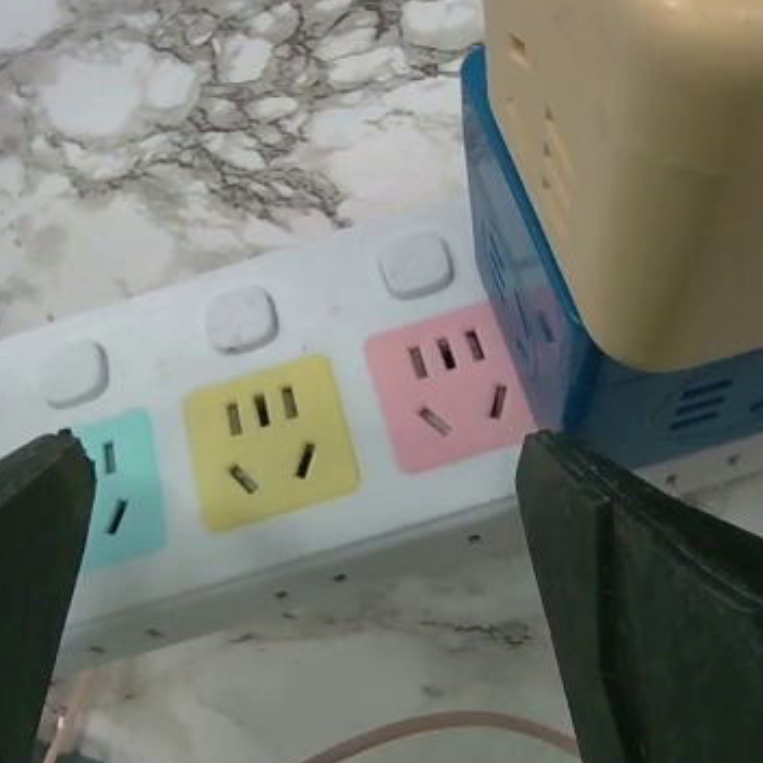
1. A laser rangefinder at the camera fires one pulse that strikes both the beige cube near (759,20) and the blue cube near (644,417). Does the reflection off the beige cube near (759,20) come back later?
no
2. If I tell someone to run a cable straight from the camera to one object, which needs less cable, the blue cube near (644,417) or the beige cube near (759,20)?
the beige cube
